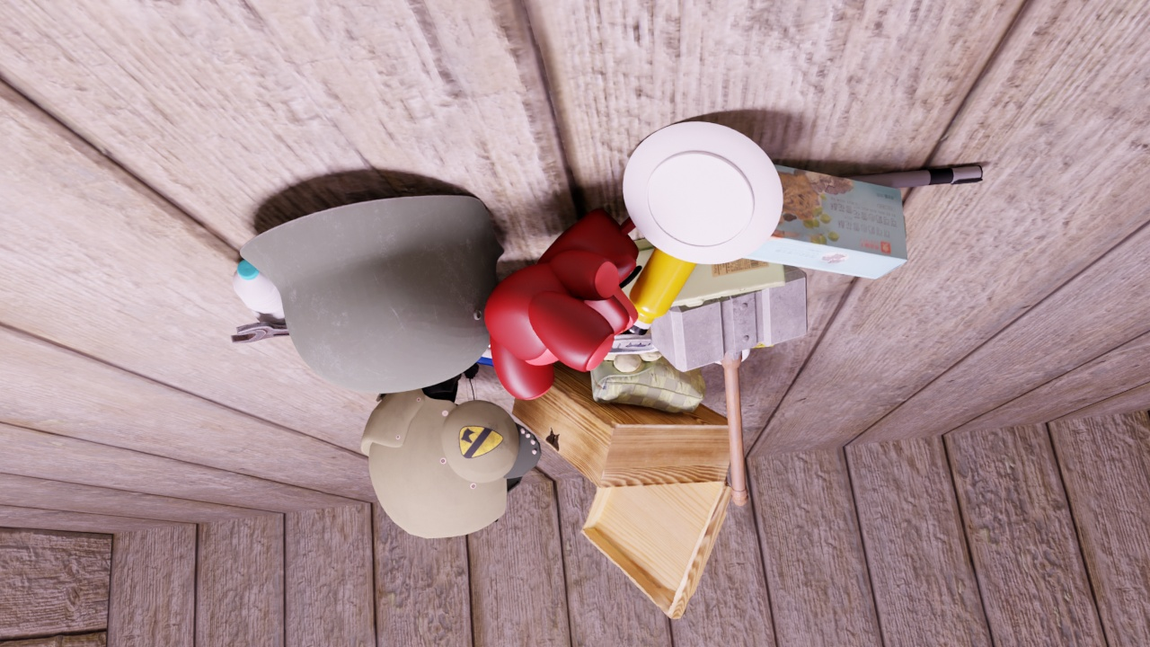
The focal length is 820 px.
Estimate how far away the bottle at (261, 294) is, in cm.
85.5
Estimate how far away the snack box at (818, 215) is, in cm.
75.7
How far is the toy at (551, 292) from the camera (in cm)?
77.8
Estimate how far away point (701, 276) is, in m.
0.838
